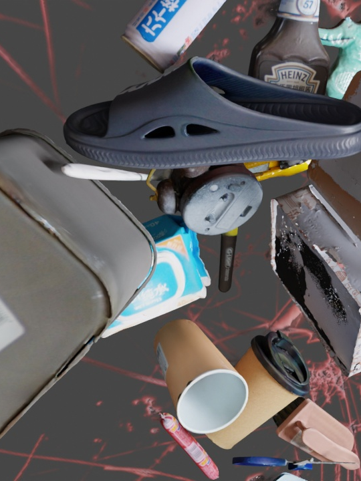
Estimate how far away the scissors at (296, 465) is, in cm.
81.9
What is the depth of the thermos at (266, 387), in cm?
75.3
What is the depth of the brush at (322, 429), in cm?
84.2
